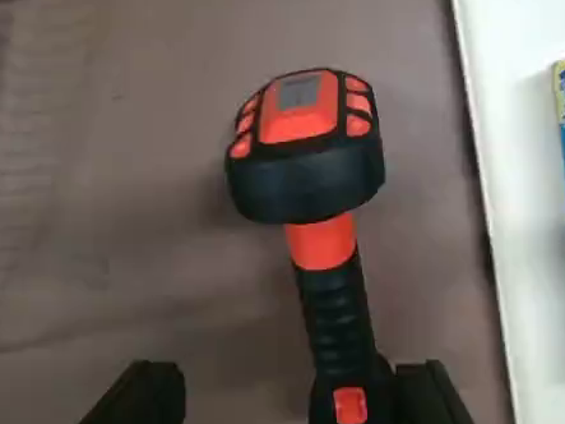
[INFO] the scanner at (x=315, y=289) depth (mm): 220
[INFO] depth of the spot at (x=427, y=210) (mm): 278
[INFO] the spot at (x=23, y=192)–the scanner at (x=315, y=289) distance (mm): 202
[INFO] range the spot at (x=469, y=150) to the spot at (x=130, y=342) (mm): 238
